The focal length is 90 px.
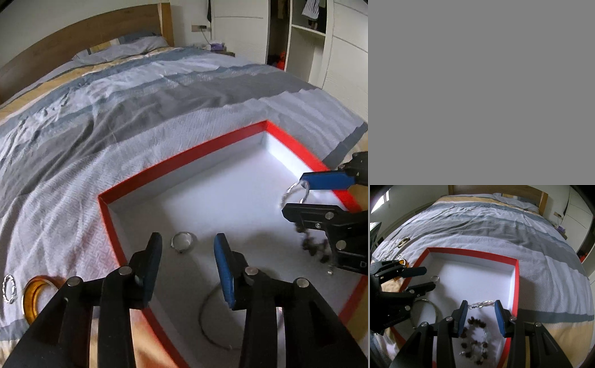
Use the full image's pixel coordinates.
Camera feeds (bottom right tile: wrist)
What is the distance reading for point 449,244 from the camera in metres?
0.227

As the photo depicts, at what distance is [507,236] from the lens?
0.811 feet

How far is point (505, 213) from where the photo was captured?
0.448 m

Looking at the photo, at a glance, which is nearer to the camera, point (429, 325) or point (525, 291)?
point (429, 325)

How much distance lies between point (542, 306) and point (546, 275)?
0.272ft

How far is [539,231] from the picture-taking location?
0.332 m

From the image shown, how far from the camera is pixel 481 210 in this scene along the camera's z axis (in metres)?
0.488

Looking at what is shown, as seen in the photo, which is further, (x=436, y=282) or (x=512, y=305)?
(x=436, y=282)

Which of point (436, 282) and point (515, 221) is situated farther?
point (515, 221)

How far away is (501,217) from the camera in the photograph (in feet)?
1.253

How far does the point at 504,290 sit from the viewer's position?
15.4 centimetres

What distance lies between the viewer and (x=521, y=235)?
266 millimetres

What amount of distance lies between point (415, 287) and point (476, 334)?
118mm

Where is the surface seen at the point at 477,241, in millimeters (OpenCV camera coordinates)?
(-10, -107, 228)

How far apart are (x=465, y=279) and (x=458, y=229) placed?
22.0 centimetres

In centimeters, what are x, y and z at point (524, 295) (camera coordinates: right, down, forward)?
(8.1, 2.9, 14.8)

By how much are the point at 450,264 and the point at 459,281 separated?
0.160 feet

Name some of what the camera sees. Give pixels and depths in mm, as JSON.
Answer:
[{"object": "silver clasp", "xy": [481, 304], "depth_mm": 141}]
